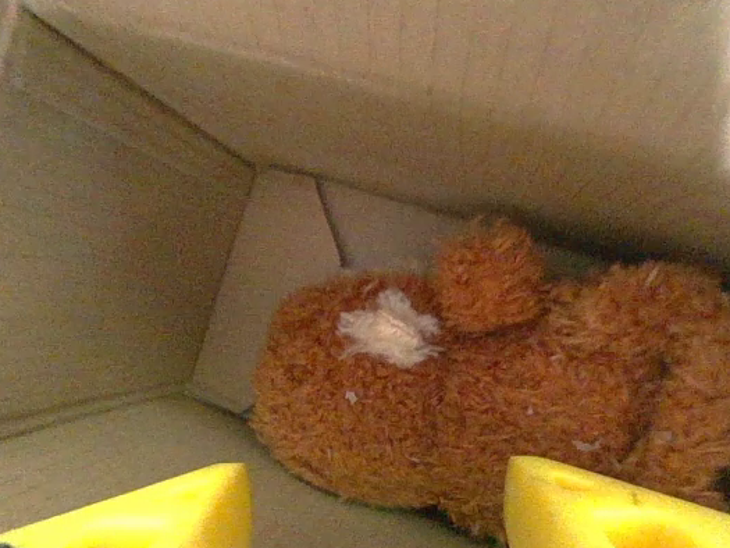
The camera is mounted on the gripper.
Along the viewing direction, how far away is point (11, 2) (cm)? Round it. 14
How much distance separates the camera from the orange-brown plush toy near (483, 377) (cm)? Round it. 18
Tell me how far into the scene point (57, 379) sits, measured from the camera. Report lengths in cm. Round it. 19
What is the true 3D distance from the orange-brown plush toy near (483, 377) to point (57, 379) (cm)? Round it. 15
How far does the camera sit from point (388, 545) (cm)? Round it. 19
What's the difference between how far point (723, 262) is and how far point (198, 529) is from the camera (cm)? Round it. 10
